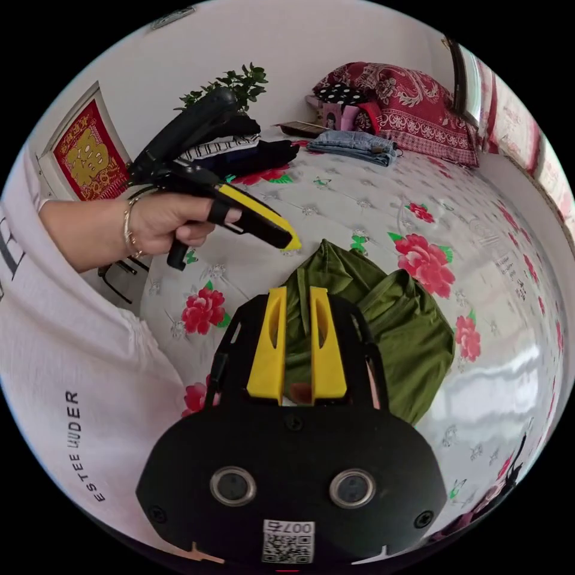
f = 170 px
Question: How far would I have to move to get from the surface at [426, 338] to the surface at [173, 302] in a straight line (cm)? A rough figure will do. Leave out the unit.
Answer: 53

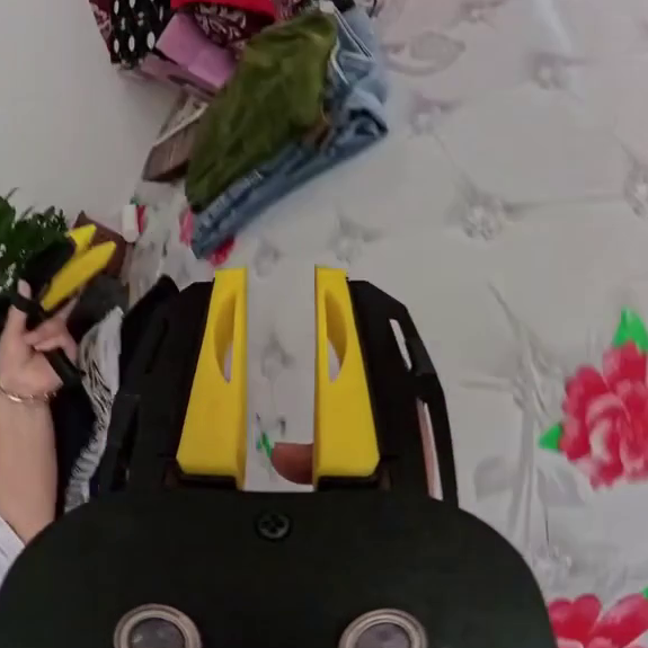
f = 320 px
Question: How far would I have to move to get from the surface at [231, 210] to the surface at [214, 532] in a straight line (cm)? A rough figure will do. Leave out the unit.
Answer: 52

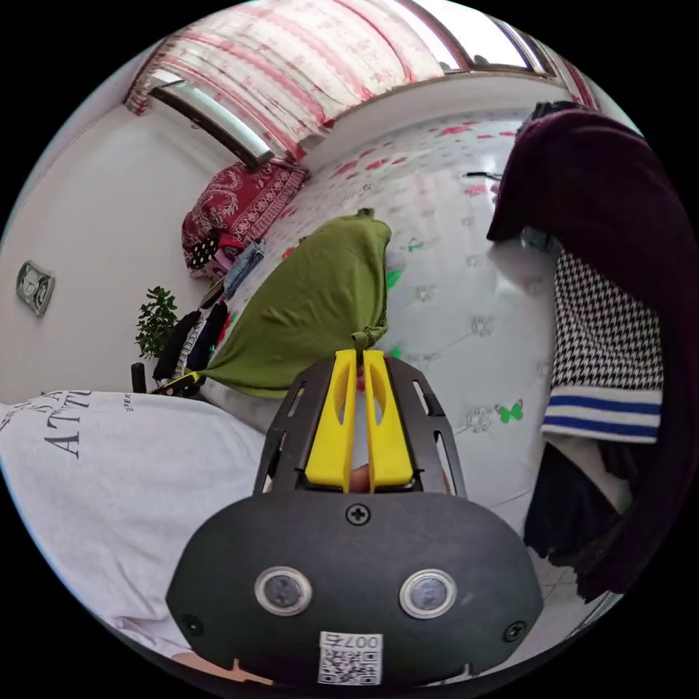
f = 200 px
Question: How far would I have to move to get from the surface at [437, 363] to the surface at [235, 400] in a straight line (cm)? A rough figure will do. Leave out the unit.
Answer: 76

